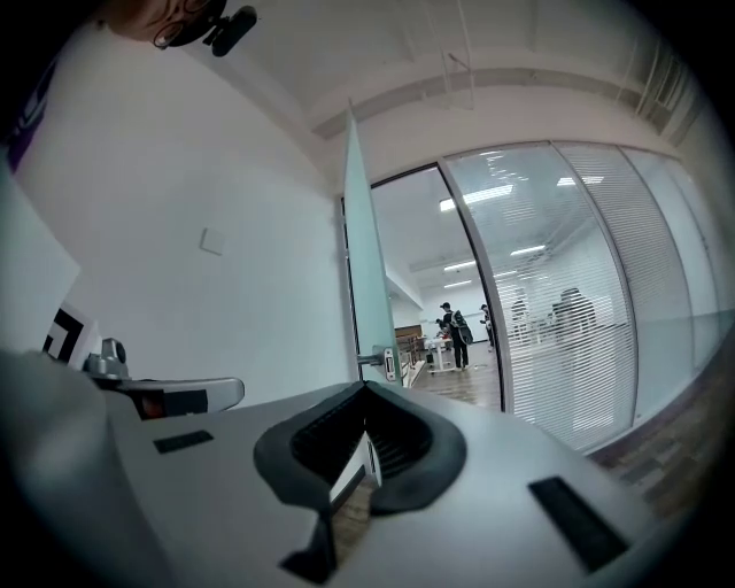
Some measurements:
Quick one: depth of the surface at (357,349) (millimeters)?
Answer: 1174 mm.
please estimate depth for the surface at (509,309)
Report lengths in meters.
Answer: 0.811 m.
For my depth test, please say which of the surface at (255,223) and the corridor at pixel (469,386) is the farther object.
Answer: The corridor at pixel (469,386).
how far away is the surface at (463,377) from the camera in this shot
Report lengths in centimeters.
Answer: 289.9 cm.
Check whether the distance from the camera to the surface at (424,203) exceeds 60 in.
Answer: Yes.
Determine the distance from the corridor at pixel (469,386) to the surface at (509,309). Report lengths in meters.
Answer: 2.339 m.
